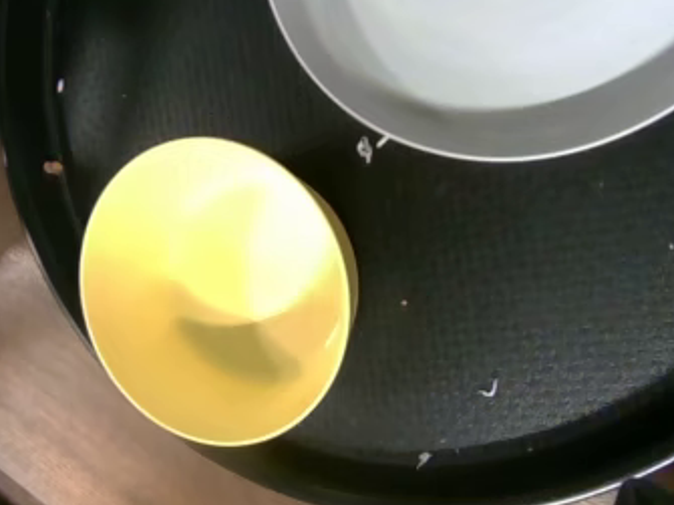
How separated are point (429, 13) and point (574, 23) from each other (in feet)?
0.17

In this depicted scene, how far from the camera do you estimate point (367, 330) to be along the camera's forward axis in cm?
28.1

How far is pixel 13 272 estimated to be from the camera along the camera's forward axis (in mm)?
352

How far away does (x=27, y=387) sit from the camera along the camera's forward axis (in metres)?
0.36

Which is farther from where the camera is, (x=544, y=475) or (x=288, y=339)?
(x=288, y=339)

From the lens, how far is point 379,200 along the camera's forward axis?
27.2cm

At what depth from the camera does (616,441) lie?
0.809ft

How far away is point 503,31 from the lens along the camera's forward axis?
0.25 m

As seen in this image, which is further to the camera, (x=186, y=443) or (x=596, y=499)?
(x=186, y=443)

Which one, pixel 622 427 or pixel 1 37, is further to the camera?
pixel 1 37

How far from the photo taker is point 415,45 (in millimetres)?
258

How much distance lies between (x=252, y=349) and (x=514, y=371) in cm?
11.4

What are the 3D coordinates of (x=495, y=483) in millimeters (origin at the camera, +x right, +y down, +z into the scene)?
(63, 92, 261)

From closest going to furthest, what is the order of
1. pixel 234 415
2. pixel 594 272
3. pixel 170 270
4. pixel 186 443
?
pixel 594 272, pixel 234 415, pixel 170 270, pixel 186 443

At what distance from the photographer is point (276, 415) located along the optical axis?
26.2 cm

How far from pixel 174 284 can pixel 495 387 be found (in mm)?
148

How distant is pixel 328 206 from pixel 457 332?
73mm

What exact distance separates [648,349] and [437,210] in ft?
0.30

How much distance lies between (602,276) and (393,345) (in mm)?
85

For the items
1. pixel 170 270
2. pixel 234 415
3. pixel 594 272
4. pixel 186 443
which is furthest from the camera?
pixel 186 443

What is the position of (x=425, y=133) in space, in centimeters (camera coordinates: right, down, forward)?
(3.3, -4.4, 24.9)

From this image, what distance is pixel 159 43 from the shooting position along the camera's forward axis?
0.981 ft

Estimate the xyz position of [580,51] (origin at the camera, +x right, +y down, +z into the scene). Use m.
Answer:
(0.086, -0.071, 0.239)
